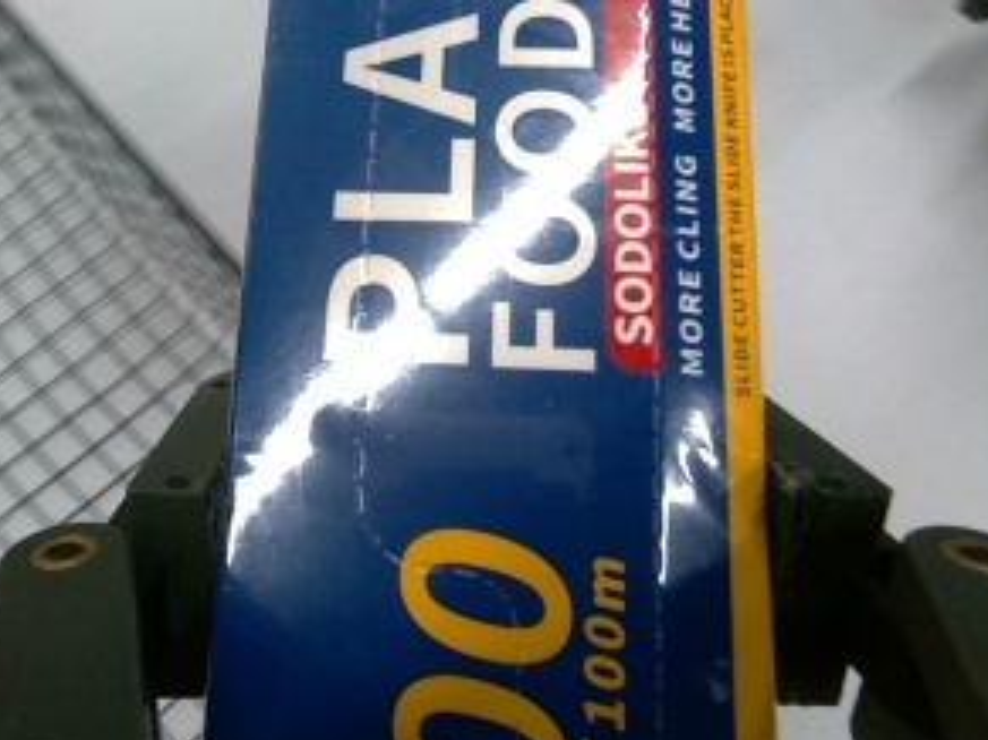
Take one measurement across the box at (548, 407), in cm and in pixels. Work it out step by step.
Actual size ≈ 5.4 cm
Endpoints: (235, 407), (758, 407)
Size in pixels = 758 − 235 = 523 px
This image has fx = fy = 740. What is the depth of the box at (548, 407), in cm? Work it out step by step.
Distance = focal length × actual size / size in pixels = 740 × 5.4 / 523 = 7.6 cm
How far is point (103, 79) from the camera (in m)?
0.276
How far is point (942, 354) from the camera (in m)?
0.260
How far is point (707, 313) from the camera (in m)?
0.076
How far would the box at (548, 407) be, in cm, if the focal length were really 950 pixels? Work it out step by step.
Distance = focal length × actual size / size in pixels = 950 × 5.4 / 523 = 9.8 cm
